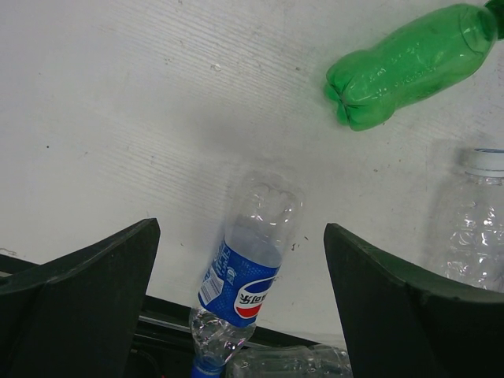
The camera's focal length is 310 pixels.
Between the bottle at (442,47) and the white cap at (485,161), which sits closer to the robot's fingertips?
=> The bottle.
Direction check: does moving the white cap at (485,161) to the blue Pepsi label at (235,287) mean going left or right in the image?
=> Left.
In the image, to move the bottle to the blue Pepsi label, is the direction down or up?
=> Down.
